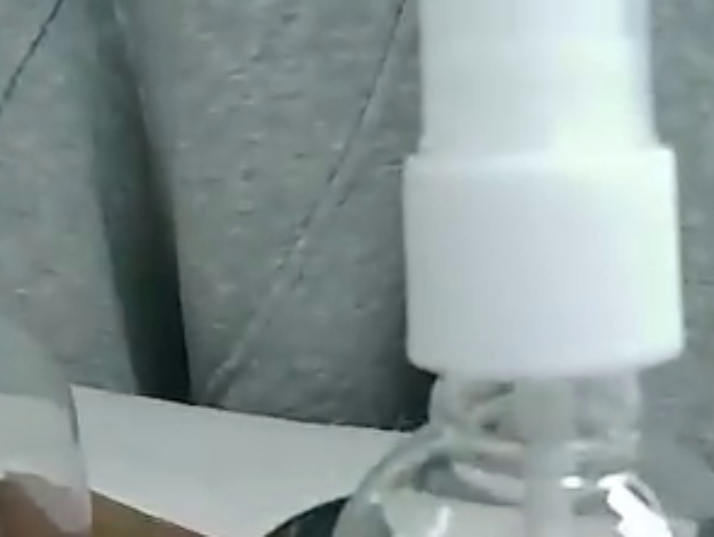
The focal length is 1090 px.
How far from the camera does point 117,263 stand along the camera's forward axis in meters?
0.417

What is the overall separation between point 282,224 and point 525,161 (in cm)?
26.6

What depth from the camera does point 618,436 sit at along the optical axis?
110 millimetres

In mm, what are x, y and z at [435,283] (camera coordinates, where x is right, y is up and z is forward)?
(8, -1, 107)

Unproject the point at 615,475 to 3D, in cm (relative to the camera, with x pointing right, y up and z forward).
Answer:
(2.7, -2.1, 11.0)

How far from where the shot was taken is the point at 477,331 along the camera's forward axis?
10.4 cm

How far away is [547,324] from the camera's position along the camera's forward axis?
102 mm

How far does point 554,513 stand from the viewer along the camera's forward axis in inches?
4.25

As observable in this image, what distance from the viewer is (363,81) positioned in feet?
1.134

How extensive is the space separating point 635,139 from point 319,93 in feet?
0.828

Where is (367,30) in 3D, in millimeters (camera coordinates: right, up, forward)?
(4, 71, 343)

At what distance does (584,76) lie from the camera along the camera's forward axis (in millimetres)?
101

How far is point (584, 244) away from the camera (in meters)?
0.101

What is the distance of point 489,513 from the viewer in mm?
109

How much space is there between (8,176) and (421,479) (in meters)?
0.336
